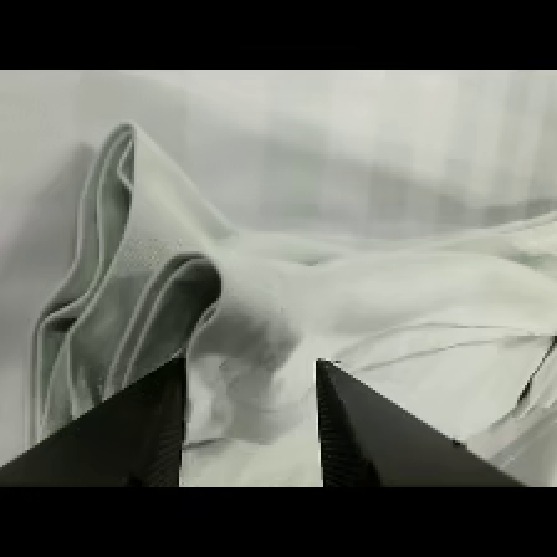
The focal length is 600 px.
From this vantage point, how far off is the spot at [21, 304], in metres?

0.170 metres

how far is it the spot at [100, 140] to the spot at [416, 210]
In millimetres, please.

206 millimetres

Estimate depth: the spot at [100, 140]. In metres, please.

0.178 metres

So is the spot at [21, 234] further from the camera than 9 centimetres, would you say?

yes

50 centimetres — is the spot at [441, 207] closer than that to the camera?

yes

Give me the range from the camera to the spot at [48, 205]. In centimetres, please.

17.0 centimetres

